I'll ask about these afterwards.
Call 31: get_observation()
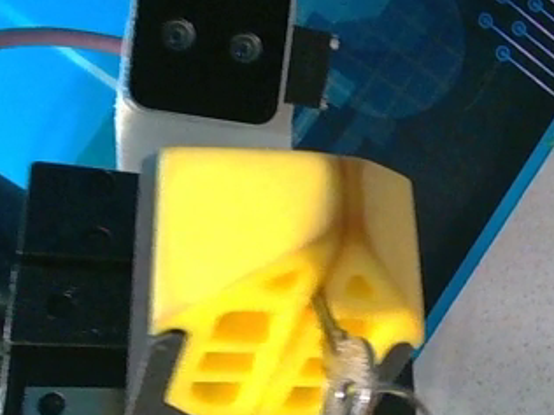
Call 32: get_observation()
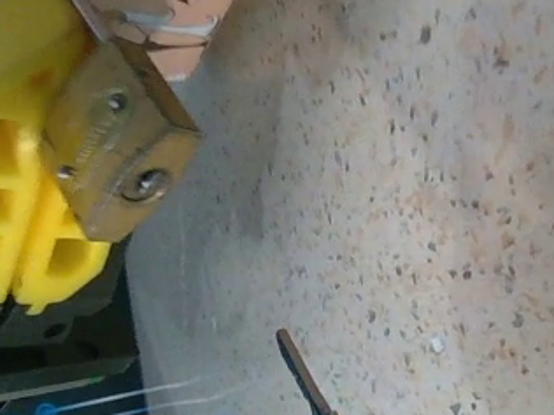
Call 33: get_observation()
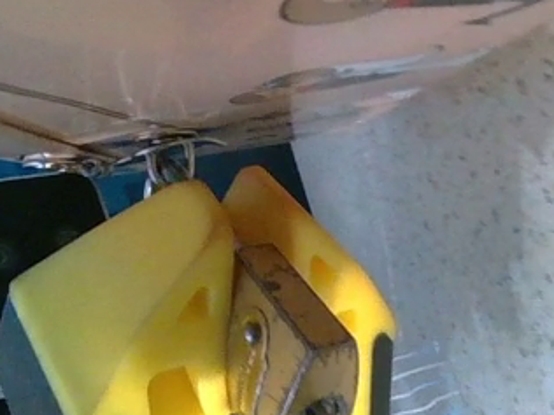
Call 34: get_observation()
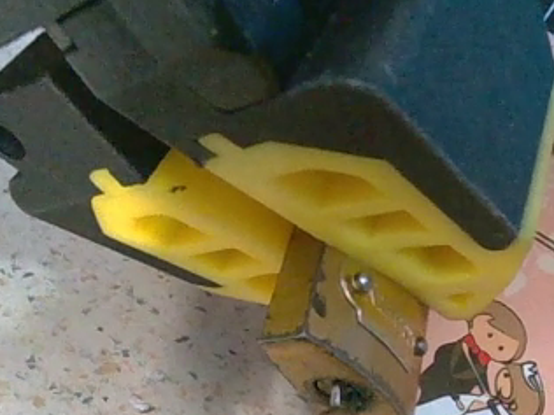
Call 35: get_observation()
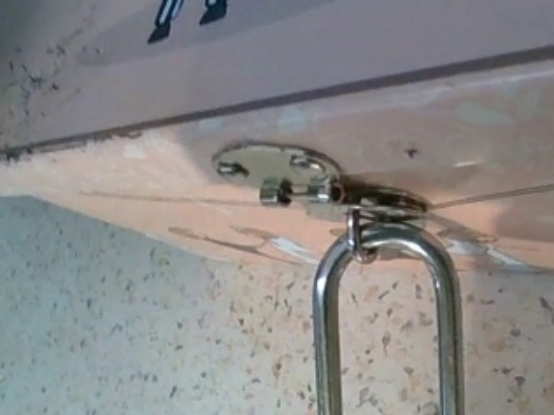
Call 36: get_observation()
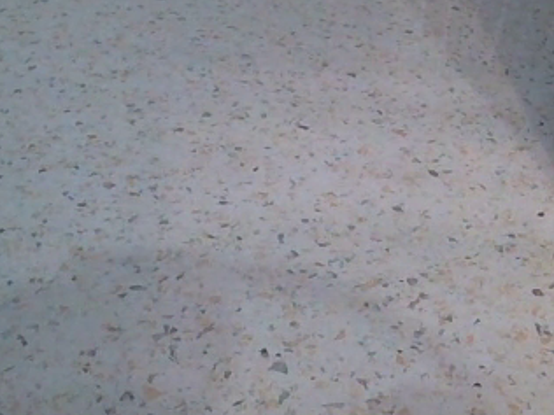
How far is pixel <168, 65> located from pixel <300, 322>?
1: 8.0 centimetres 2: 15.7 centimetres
2
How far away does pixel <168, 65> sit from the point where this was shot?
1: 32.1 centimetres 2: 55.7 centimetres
1
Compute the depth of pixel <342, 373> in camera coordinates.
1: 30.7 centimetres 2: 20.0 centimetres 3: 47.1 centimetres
2
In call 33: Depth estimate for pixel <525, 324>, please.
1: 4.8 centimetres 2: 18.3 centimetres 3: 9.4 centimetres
2
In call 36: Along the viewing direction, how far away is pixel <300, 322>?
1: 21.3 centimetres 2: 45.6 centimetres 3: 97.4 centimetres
1
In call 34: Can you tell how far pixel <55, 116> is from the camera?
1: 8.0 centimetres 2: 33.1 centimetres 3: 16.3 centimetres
1
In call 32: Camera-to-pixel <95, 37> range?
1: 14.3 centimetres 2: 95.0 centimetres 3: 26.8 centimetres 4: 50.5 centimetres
1
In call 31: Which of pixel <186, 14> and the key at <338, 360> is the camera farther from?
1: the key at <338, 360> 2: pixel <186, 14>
2
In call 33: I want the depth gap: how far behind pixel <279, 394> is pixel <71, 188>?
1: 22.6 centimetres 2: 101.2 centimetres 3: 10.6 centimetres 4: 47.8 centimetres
3
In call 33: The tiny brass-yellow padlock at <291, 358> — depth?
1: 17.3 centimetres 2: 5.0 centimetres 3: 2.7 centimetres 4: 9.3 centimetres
4
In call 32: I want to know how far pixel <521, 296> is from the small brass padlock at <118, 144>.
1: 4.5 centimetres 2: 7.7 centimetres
2
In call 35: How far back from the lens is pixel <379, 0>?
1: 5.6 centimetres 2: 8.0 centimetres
2
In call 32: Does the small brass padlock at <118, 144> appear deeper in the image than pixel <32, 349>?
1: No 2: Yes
1
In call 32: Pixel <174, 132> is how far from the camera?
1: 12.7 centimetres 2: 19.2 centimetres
1
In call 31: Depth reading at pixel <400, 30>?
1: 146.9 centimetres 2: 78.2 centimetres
2
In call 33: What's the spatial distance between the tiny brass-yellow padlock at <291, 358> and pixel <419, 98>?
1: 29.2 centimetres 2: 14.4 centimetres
2
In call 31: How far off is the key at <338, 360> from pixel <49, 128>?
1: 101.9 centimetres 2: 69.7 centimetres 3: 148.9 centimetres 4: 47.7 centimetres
2
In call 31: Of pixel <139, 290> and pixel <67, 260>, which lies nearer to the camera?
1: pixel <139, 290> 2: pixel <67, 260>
1
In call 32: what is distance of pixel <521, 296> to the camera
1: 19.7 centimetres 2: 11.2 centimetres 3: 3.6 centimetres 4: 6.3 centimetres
2
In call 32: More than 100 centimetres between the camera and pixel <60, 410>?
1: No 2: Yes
1
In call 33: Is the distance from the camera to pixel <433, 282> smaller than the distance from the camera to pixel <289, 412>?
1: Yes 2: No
2
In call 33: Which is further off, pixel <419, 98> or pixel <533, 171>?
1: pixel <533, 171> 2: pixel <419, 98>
2
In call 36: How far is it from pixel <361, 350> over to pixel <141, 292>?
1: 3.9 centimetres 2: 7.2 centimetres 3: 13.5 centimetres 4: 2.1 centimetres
2
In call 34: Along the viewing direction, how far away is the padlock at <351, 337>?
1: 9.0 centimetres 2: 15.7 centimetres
1
